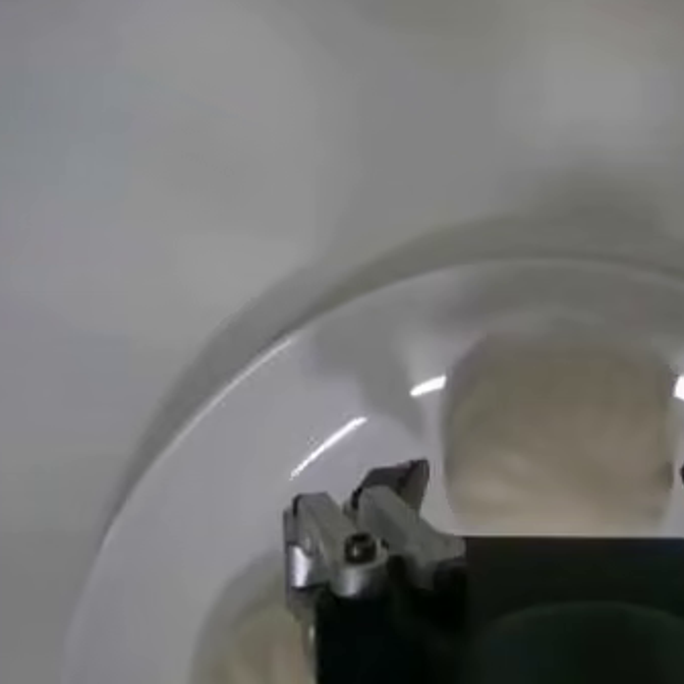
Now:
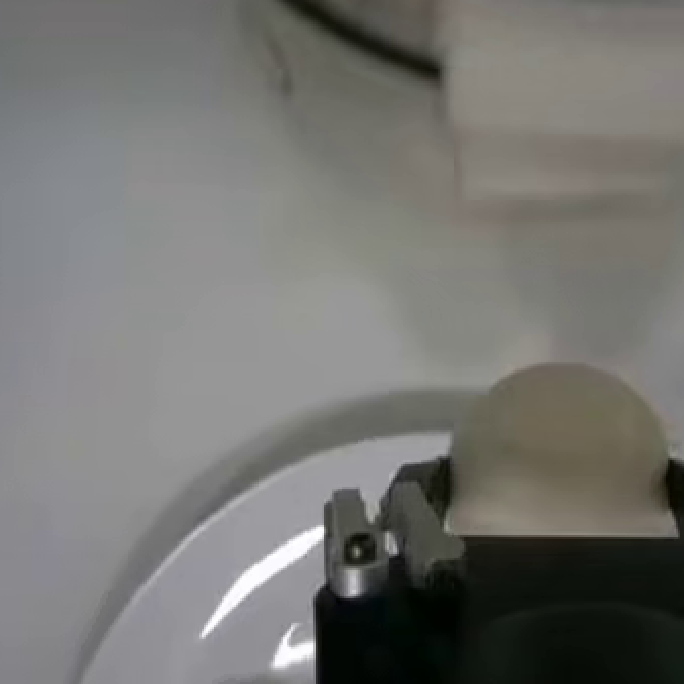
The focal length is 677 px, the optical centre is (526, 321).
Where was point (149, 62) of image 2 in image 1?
out of view
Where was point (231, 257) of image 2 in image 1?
out of view
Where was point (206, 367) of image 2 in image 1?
[307, 140]
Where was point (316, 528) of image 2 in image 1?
[433, 372]
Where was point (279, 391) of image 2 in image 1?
[400, 187]
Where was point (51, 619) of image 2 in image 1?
[92, 433]
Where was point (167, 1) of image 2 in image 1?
out of view
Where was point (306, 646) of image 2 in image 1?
hidden
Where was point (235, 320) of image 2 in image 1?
[350, 82]
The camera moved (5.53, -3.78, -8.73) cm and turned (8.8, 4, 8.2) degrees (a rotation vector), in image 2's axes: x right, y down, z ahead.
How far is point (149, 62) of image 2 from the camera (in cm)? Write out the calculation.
Match in image 1: out of view, so can't triangulate
Depth by eye ≈ 36.5 cm
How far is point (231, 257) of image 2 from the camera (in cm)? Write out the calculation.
Match in image 1: out of view, so can't triangulate
Depth by eye ≈ 34.8 cm
